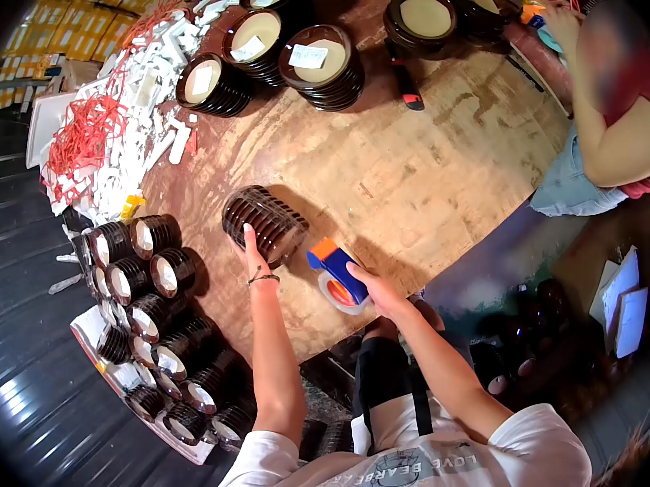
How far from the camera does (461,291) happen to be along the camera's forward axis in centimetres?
124.8

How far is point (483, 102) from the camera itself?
0.449m

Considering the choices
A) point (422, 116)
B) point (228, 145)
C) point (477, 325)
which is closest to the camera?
point (422, 116)

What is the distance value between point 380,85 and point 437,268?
0.474 m

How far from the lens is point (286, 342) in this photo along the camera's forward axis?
43.7cm

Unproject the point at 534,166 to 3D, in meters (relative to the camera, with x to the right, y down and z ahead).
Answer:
(0.537, -0.199, 0.448)

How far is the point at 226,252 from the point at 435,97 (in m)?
0.715

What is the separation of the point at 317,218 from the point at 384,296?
10.46 inches

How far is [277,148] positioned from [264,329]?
0.443m

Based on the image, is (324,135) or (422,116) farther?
(324,135)

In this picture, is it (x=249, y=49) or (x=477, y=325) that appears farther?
(x=477, y=325)

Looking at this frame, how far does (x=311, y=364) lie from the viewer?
81.0 cm

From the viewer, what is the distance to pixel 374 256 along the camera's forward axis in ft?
2.007

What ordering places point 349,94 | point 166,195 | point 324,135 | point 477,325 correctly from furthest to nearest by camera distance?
point 477,325 → point 166,195 → point 324,135 → point 349,94

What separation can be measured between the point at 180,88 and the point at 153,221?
0.421 metres

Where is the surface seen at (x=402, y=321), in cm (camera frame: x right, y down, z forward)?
(14.9, 15.0, 44.7)

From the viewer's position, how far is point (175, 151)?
2.187ft

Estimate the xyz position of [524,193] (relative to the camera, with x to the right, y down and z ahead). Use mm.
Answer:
(505, -128, 473)

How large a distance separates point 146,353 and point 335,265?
0.758 metres

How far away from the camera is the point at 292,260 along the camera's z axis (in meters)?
0.662

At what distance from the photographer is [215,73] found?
17.15 inches

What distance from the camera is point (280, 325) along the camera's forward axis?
46.0 centimetres

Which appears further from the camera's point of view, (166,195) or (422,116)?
(166,195)
